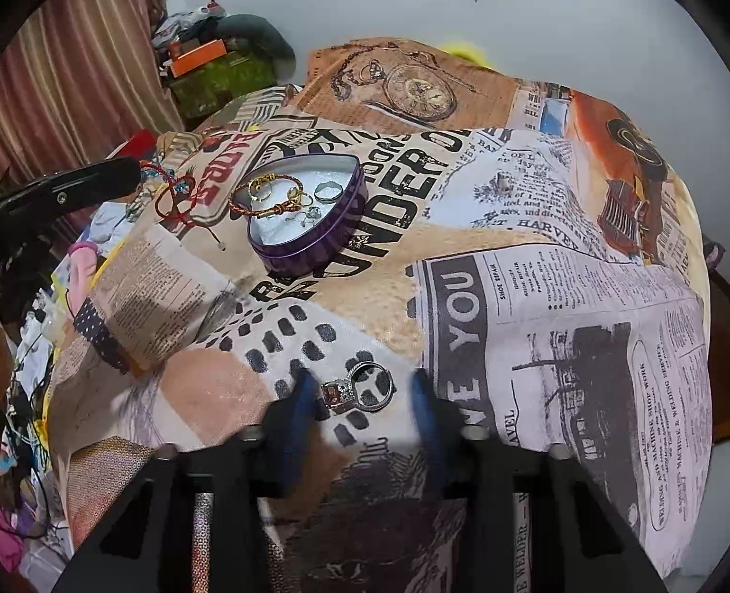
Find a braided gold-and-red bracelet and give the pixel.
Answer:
(254, 208)

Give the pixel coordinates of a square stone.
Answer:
(361, 388)

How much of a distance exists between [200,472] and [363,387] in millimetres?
74

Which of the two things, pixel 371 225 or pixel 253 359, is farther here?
pixel 371 225

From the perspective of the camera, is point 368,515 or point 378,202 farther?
point 378,202

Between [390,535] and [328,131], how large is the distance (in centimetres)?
38.4

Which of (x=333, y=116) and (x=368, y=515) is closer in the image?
(x=368, y=515)

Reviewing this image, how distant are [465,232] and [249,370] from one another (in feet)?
0.500

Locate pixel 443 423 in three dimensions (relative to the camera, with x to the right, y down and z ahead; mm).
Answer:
(25, 40, 85)

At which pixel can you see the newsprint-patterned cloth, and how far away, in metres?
(558, 324), 0.130 metres

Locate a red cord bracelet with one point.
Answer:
[178, 204]

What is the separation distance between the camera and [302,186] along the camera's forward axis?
0.214m

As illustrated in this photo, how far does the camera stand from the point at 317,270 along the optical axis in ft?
0.650

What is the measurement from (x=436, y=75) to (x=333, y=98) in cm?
20.3

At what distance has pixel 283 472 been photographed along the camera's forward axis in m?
0.066

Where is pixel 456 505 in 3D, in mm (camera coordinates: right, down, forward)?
(35, 77, 85)

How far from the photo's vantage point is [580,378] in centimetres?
11.9

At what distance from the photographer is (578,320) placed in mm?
130

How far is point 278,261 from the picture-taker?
0.186 metres

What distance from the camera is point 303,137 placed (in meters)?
0.301

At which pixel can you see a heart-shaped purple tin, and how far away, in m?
[316, 239], 0.182 m

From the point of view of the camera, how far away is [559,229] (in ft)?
0.520

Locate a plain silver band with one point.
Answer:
(328, 192)
